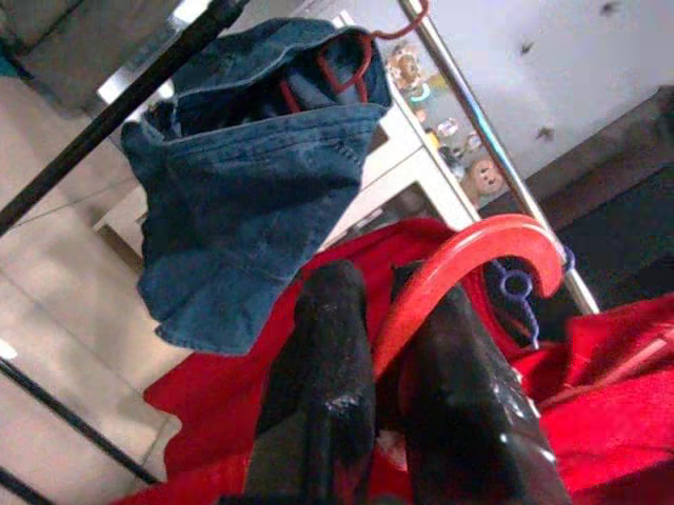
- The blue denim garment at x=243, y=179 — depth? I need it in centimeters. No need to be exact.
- 45 cm
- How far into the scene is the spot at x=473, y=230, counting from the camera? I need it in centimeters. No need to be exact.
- 7 cm
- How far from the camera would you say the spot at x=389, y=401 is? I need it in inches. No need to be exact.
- 3 in
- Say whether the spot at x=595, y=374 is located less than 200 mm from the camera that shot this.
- No
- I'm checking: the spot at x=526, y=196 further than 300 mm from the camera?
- Yes
